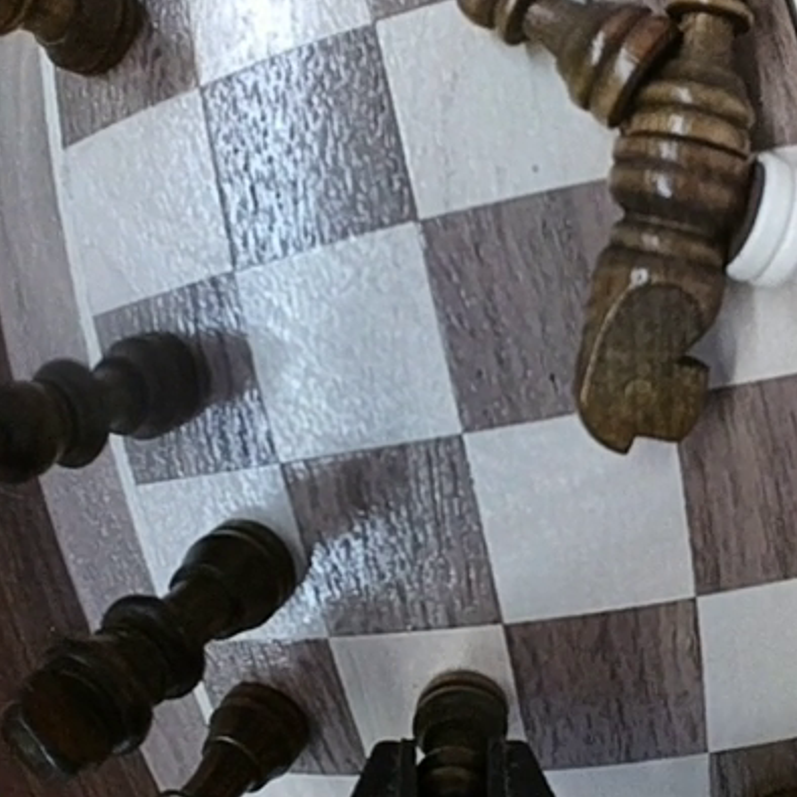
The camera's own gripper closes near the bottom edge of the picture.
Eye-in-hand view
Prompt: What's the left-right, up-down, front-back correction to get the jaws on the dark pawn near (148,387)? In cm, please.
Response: left 4.4, then up 5.2, then forward 2.5

